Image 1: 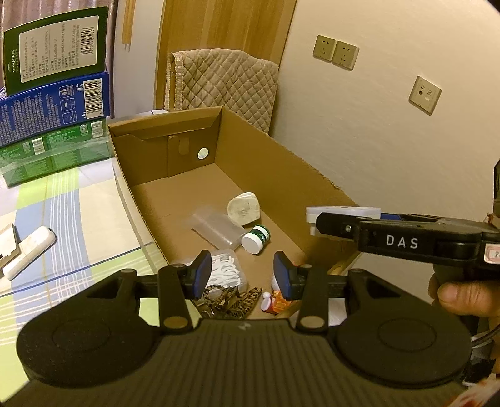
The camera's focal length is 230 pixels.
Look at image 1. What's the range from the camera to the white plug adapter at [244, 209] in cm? Around 35.3 cm.
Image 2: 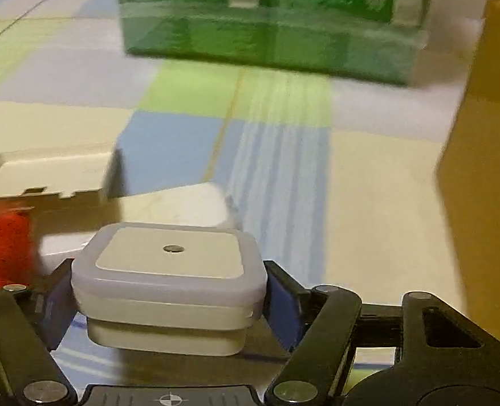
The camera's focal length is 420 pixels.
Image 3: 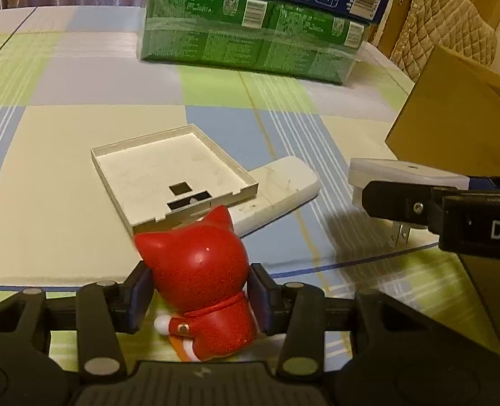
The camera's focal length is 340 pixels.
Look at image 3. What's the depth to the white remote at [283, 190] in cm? Around 23.7 cm.
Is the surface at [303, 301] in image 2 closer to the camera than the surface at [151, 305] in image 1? Yes.
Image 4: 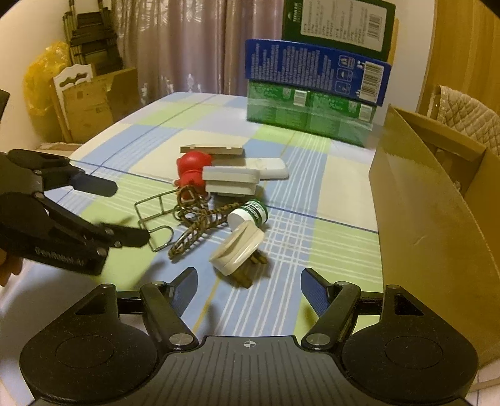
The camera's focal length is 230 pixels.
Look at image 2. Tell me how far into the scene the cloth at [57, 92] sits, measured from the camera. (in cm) Around 32.1 cm.
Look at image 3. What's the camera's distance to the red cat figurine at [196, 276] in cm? Around 13.0 cm.
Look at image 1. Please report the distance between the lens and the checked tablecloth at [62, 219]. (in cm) Around 29.7 cm.
